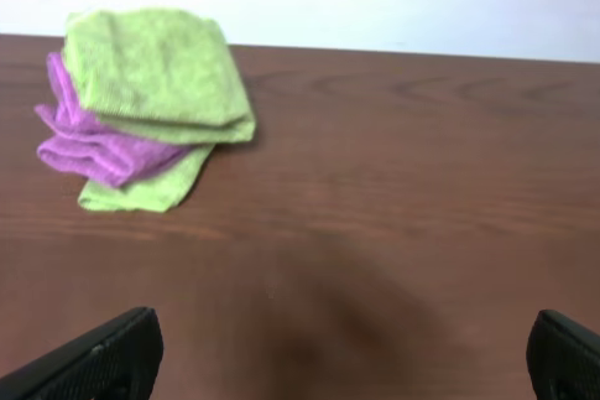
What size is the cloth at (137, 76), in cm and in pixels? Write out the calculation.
Actual size ≈ 14.2 cm
Edge pixels: (72, 76), (239, 76)
Apparent size = 239 − 72 = 167 px
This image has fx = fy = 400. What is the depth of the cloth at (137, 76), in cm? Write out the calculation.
Depth = focal length × actual size ÷ apparent size = 400 × 14.2 ÷ 167 = 34.0 cm
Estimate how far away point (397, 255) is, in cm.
37.2
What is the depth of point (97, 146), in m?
0.334
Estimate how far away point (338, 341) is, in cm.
31.3
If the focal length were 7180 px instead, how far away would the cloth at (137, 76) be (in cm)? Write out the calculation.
Depth = focal length × actual size ÷ apparent size = 7180 × 14.2 ÷ 167 = 610.5 cm
